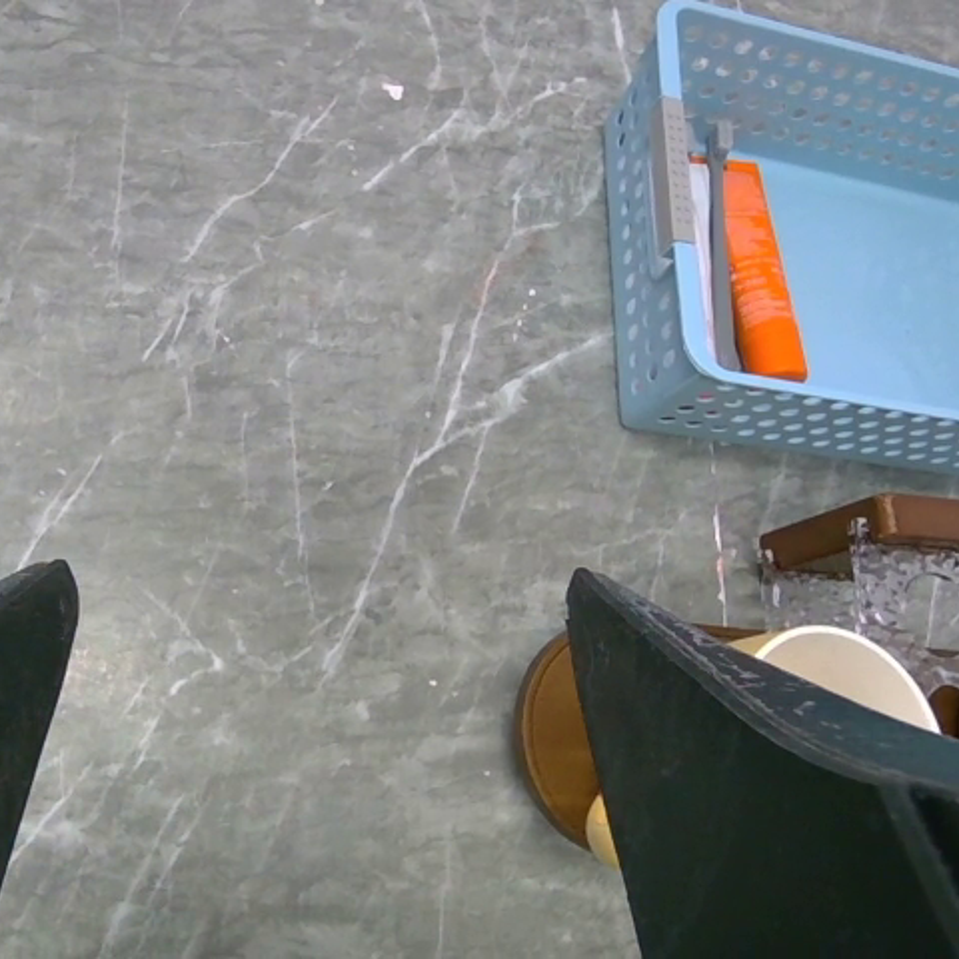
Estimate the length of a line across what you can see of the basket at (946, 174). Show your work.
Physical size ≈ 21.8 cm
Edges: (877, 461), (934, 64)
Size in the image = √((934 - 877)² + (461 - 64)²) = 401 px
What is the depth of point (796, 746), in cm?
7.5
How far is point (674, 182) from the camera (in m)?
0.388
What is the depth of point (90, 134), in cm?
41.8
